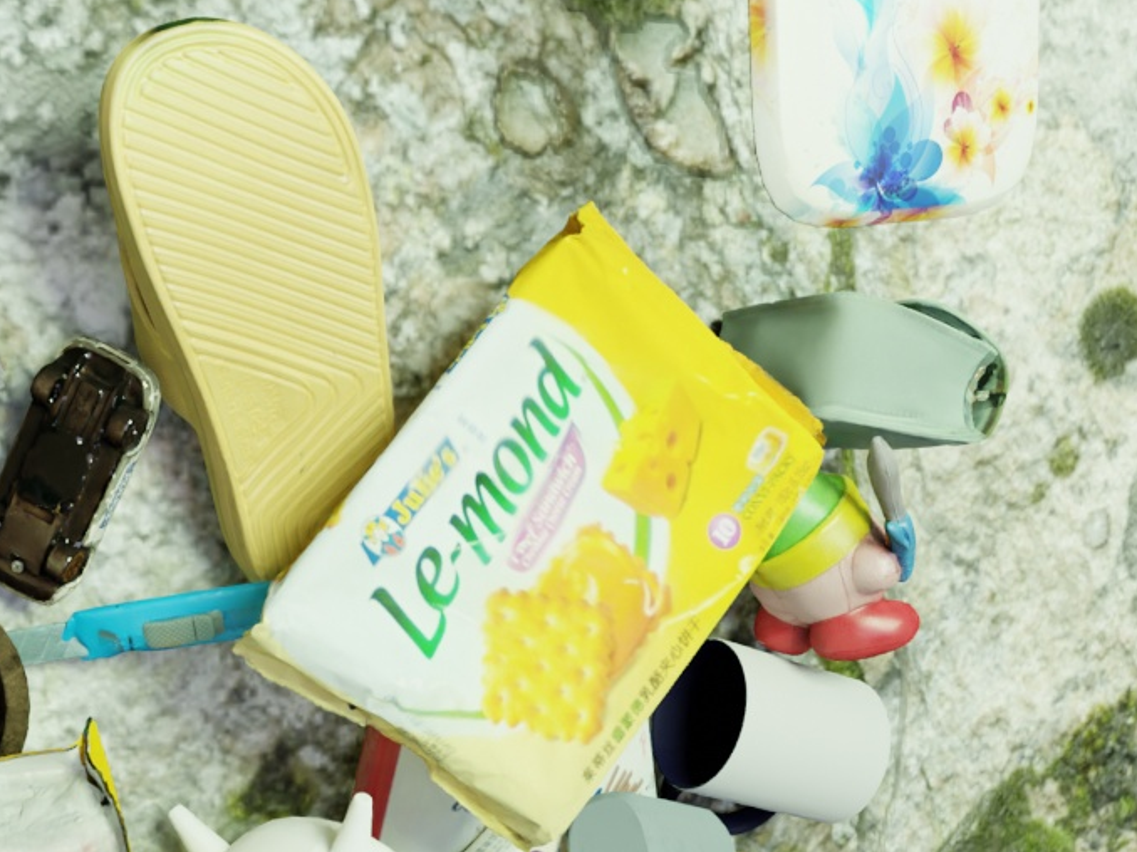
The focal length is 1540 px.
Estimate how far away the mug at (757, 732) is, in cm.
80.8
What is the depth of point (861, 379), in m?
0.72
